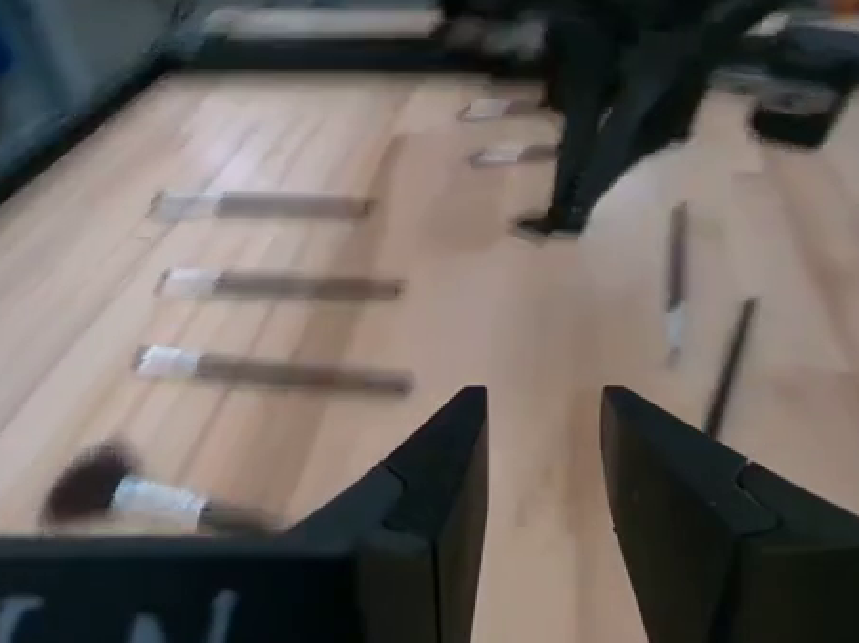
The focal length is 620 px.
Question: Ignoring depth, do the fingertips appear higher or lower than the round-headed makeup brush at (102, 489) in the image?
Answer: higher

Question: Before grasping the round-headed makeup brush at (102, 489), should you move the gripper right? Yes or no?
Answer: no

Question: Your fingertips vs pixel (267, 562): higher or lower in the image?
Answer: higher

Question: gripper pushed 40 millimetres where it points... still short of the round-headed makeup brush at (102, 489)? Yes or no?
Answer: yes

